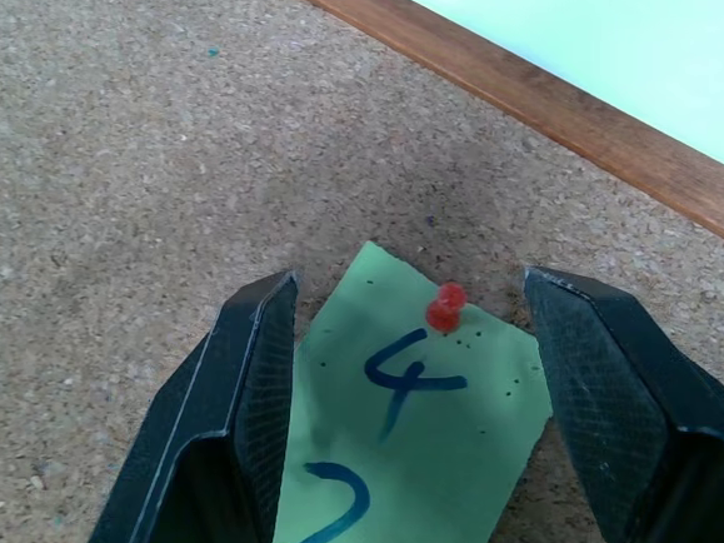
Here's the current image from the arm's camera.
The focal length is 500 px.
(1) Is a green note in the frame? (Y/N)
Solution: Y
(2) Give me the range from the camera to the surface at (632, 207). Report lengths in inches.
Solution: Somewhere near 5.0 inches.
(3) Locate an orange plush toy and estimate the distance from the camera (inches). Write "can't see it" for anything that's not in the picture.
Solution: can't see it
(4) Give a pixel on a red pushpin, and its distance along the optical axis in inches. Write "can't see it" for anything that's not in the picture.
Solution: (444, 307), 4.3 inches
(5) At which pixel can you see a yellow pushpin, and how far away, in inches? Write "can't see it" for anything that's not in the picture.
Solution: can't see it
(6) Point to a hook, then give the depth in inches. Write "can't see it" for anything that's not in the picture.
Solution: can't see it
